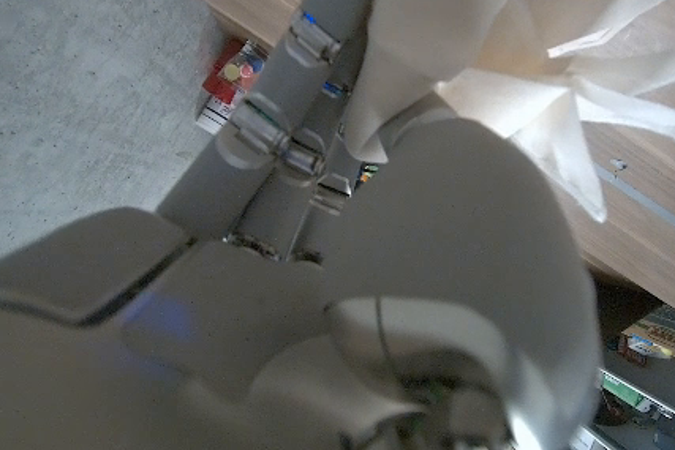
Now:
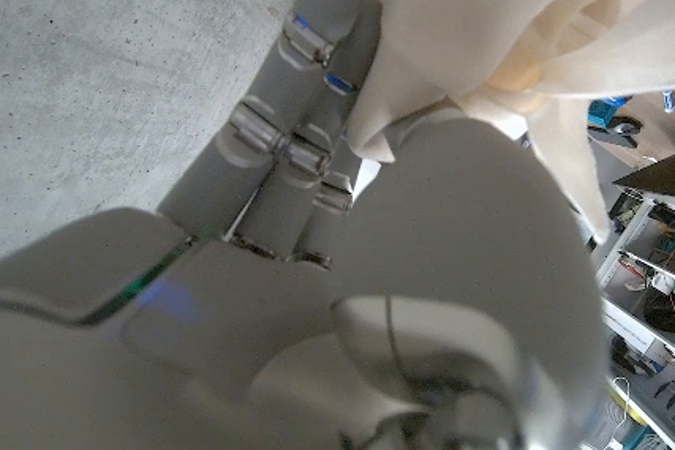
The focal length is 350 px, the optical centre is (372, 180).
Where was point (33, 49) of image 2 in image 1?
out of view
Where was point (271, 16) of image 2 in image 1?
[180, 159]
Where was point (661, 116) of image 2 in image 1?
hidden
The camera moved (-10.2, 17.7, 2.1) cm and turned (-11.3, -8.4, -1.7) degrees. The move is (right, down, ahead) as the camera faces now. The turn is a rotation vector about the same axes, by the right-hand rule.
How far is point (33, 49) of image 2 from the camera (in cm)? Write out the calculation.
In image 1: out of view, so can't triangulate
Depth by eye ≈ 43.8 cm
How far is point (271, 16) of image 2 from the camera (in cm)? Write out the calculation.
In image 1: (180, 159)
Lens distortion: small, but non-square pixels can throw off triangulation
Depth by eye ≈ 106.6 cm
